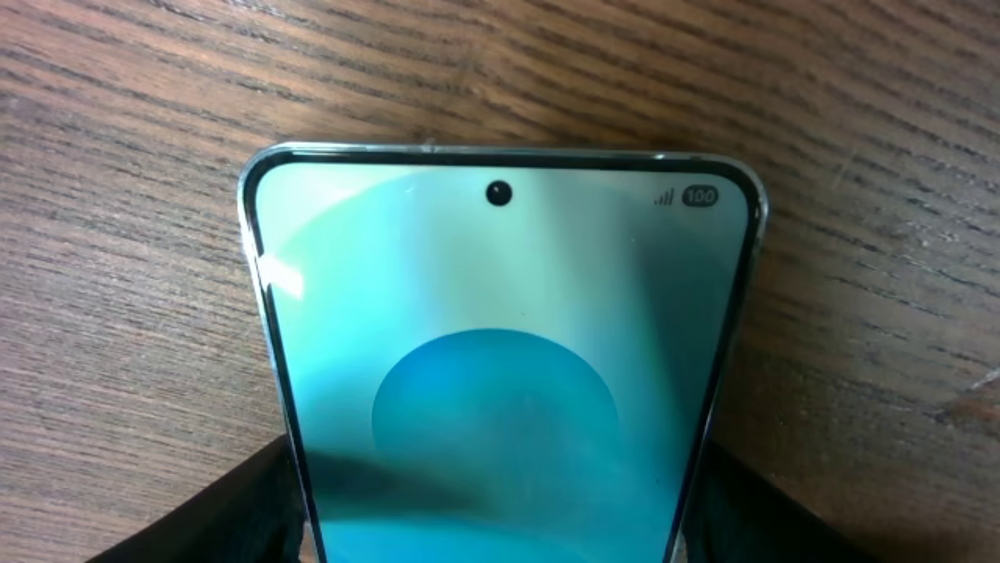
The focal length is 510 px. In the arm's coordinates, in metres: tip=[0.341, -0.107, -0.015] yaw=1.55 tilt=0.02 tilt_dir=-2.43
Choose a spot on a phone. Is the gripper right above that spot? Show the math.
Phone: at (502, 286)
Going straight down, the gripper lands at: (495, 462)
Error right in the picture: about 0.001 m
Error up in the picture: about 0.040 m
Picture right, in the arm's axes = (cos(yaw), sin(yaw)) = (cos(1.55), sin(1.55)) = (0.021, 1.000)
Picture up, in the arm's axes = (-sin(yaw), cos(yaw)) = (-1.000, 0.021)
Move = error right * picture right + error up * picture up = 0.001 * (0.021, 1.000) + 0.040 * (-1.000, 0.021) = (-0.040, 0.002) m
Goal = tip + move = (0.341, -0.107) + (-0.040, 0.002) = (0.301, -0.105) m
Distance to move = sqrt((-0.040)^2 + 0.002^2) = 0.040 m
Lined up (within 0.02 m)? 0.040 >= 0.02, so no
